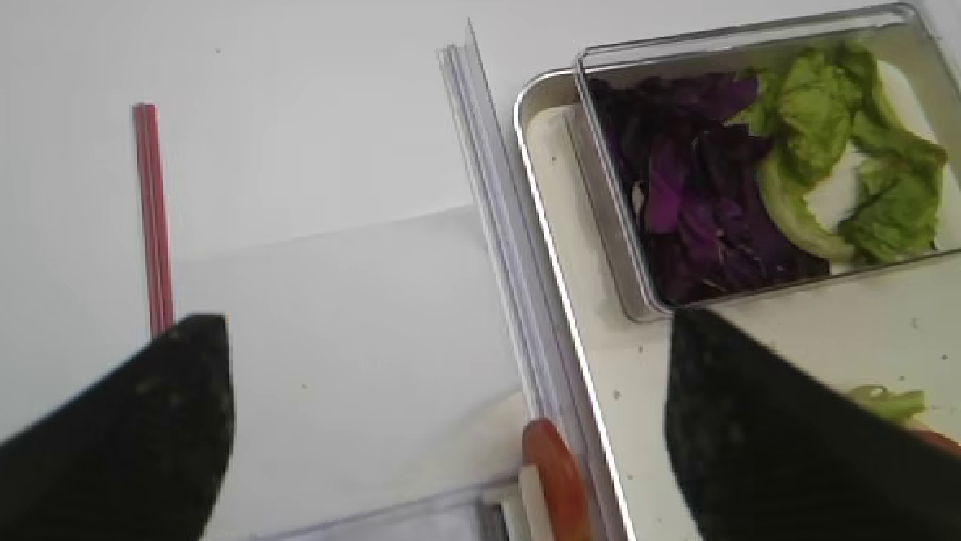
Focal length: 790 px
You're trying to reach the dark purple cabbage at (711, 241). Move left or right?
right

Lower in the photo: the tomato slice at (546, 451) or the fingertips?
the tomato slice at (546, 451)

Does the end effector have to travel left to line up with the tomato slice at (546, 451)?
nope

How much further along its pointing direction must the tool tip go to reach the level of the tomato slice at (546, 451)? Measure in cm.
~14.9 centimetres

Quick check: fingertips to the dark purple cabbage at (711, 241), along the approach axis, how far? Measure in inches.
~9.5 inches

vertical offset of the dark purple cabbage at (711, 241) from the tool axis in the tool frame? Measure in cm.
9.5 centimetres down

